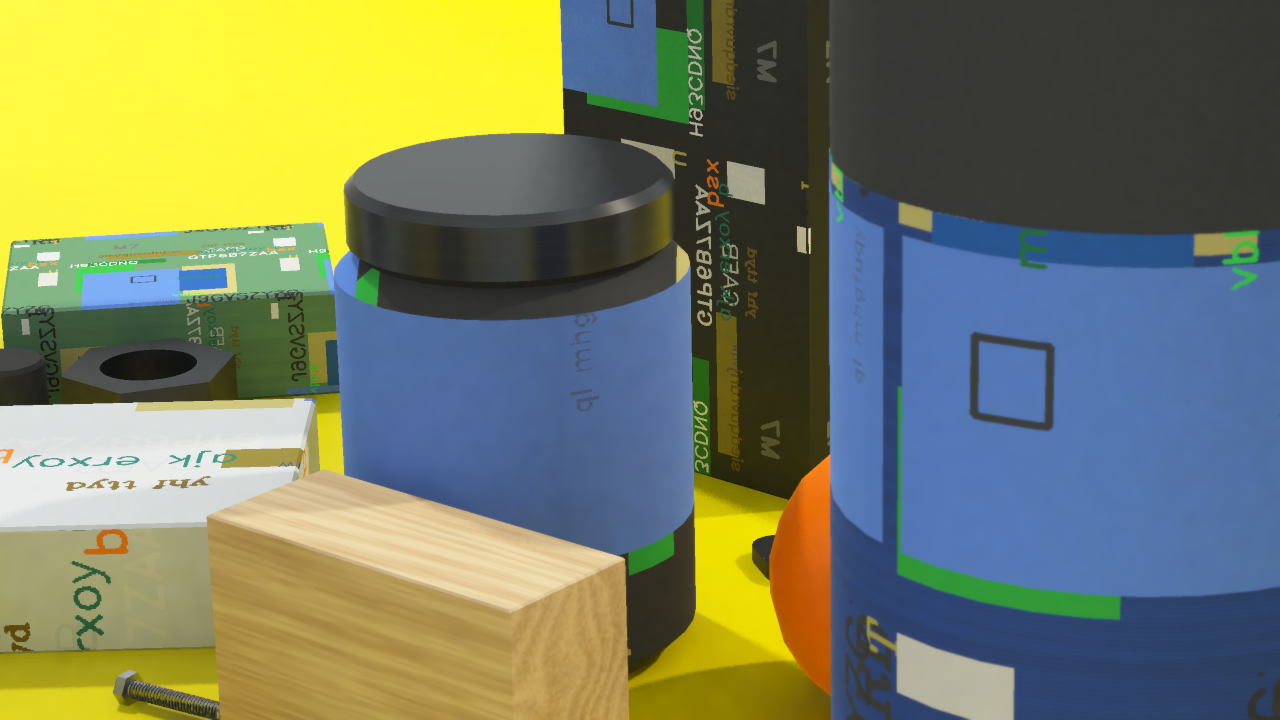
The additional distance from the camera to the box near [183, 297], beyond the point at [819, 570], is 21.2 centimeters.
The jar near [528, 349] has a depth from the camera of 63.5 centimeters.
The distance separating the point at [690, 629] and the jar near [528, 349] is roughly 9.1 centimeters.
